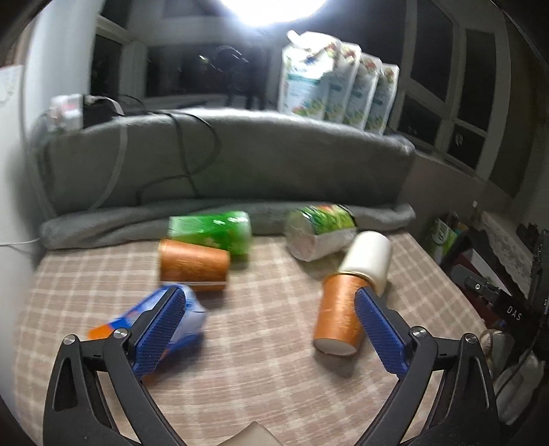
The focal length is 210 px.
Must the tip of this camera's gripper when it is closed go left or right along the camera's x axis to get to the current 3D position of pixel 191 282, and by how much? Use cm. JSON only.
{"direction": "left", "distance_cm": 9.0}

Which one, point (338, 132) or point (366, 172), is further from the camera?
point (366, 172)

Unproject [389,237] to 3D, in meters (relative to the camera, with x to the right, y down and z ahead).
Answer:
(0.266, 0.021, 0.422)

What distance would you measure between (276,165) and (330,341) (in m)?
0.28

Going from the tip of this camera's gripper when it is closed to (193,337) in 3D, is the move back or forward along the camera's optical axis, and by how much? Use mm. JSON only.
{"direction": "forward", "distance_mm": 48}

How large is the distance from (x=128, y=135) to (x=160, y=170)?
8.2 centimetres

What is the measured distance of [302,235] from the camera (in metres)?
0.31

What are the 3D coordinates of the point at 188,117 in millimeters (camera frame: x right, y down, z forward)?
(-124, -166, 269)

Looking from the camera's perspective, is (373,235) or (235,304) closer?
(235,304)

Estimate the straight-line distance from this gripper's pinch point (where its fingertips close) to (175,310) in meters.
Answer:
0.06

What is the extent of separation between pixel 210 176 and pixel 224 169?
1.00 inches

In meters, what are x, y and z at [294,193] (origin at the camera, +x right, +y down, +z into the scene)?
(0.045, -0.065, 0.393)

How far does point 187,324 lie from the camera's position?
172mm

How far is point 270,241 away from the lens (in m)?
0.36

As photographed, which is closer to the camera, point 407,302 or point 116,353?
point 116,353

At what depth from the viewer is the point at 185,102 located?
84.7 cm

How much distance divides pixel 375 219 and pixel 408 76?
1.35m

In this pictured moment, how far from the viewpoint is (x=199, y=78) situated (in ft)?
2.62

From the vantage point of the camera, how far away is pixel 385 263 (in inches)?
10.24

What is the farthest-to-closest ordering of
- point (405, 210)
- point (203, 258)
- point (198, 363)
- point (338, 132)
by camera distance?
point (405, 210), point (338, 132), point (203, 258), point (198, 363)

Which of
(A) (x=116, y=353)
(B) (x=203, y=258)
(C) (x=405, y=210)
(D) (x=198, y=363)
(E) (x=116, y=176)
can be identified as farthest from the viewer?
(C) (x=405, y=210)

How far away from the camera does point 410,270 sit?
342mm

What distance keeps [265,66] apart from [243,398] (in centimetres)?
51.4

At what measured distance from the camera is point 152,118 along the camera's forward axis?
0.25 m

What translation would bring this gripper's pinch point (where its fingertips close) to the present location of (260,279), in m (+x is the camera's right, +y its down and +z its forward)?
(-0.014, 0.037, 0.164)

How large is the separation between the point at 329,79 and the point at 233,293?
471 millimetres

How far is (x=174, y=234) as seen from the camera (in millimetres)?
265
